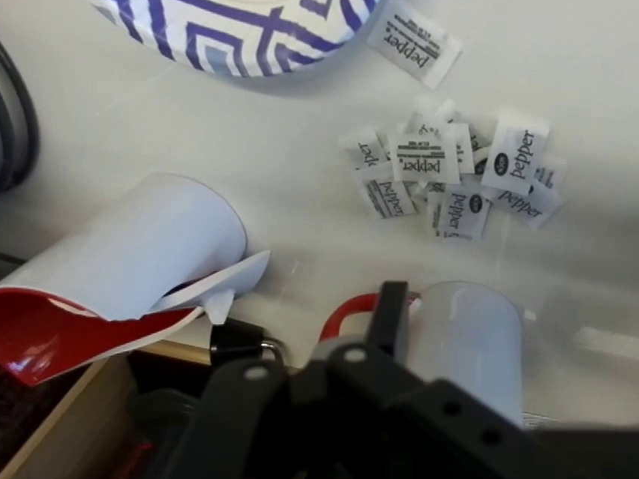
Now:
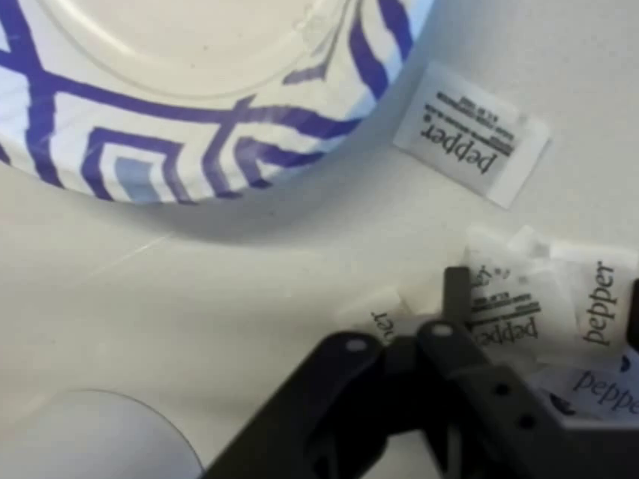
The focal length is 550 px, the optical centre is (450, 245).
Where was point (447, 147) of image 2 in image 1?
[399, 49]
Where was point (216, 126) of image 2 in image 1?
[261, 29]
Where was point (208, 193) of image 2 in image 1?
[259, 73]
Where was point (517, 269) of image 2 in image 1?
[439, 130]
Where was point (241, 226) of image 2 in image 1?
[270, 82]
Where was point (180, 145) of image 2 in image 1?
[241, 41]
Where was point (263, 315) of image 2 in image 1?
[283, 139]
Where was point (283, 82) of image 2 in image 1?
[300, 4]
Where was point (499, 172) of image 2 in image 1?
[430, 68]
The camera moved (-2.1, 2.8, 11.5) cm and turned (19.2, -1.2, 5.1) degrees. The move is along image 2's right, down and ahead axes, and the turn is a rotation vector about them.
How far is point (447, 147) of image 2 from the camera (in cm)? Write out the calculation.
In image 1: (399, 49)
Lens distortion: small
Corrected for the turn = (399, 49) rotated by (-19.2, 1.2, -5.1) degrees = (405, 245)
Shift in y = 245 − 147 = 98 px
Pixels from centre = 245 − 245 = 0 px
Depth = (focal length × move down − pixels from centre × move ahead) ÷ shift = (550 × 2.8 − 0 × 11.5) ÷ 98 = (1540 − 0) ÷ 98 = 1540 ÷ 98 = 15.7 cm
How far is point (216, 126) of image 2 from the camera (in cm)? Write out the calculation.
In image 1: (261, 29)
Lens distortion: small
Corrected for the turn = (261, 29) rotated by (-19.2, 1.2, -5.1) degrees = (276, 240)
Shift in y = 240 − 126 = 114 px
Pixels from centre = 240 − 245 = -5 px
Depth = (focal length × move down − pixels from centre × move ahead) ÷ shift = (550 × 2.8 − (-5) × 11.5) ÷ 114 = (1540 − (-57.5)) ÷ 114 = 1597.5 ÷ 114 = 14.0 cm
